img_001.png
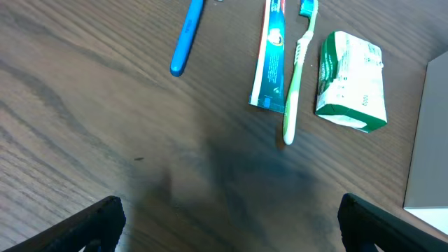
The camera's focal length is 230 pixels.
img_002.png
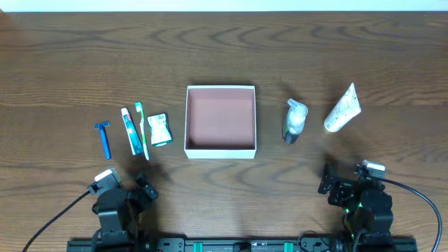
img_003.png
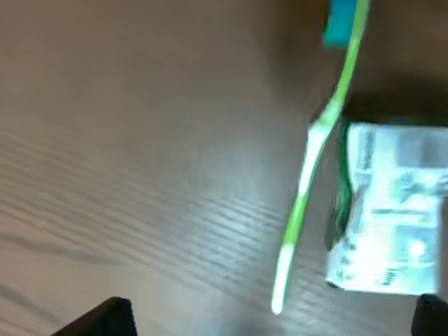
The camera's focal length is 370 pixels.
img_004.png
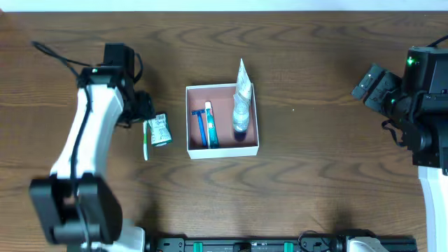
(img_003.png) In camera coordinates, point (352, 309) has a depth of 21 cm.
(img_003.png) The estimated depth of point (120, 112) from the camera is 21 cm.
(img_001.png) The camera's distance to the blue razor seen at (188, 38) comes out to 20 cm.
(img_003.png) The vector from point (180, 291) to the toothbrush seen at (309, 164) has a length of 12 cm.
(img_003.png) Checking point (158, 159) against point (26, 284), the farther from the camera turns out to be point (26, 284).
